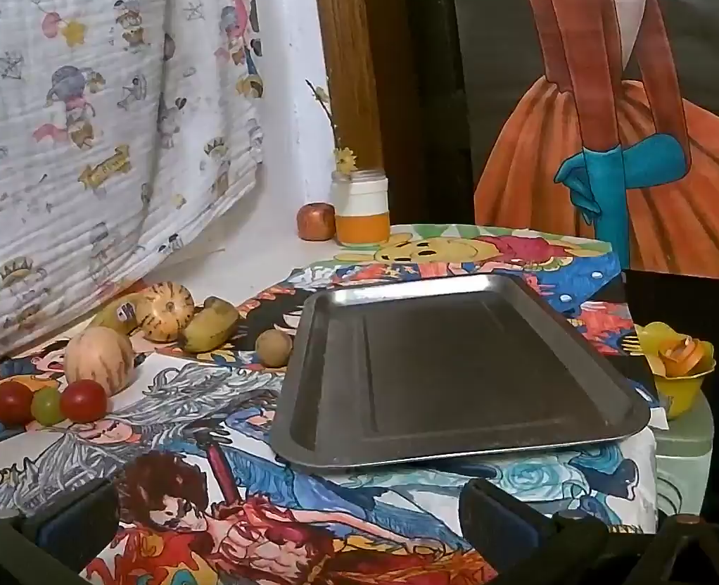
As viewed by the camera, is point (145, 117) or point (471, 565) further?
point (145, 117)

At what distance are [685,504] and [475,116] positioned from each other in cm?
75.3

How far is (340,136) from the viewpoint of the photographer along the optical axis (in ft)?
2.65

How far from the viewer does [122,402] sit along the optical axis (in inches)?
12.70

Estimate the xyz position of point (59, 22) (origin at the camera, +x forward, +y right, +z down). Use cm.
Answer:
(39.4, -27.0, -26.9)

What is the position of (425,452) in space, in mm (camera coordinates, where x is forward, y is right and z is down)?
(248, 34, 77)

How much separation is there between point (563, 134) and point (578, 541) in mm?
924

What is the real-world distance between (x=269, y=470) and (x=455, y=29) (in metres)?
0.90

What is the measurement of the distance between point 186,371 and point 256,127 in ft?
1.40

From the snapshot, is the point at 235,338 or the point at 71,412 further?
the point at 235,338

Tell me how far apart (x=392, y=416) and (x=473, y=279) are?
9.55 inches

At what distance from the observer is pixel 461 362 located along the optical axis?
0.35 metres

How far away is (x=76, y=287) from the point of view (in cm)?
44.7

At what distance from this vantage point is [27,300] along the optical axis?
392 mm

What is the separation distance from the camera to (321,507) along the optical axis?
22.0cm

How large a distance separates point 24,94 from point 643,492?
1.721 ft

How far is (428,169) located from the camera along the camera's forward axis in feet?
3.28

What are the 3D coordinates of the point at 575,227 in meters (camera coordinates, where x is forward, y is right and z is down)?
(0.907, 0.398, -0.127)

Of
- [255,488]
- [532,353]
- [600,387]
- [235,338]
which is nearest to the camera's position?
[255,488]

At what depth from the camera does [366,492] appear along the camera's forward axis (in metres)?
0.23

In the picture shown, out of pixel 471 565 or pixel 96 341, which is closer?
pixel 471 565

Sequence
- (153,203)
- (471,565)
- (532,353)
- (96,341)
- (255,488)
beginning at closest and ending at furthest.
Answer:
(471,565) < (255,488) < (96,341) < (532,353) < (153,203)

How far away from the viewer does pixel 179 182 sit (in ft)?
1.89
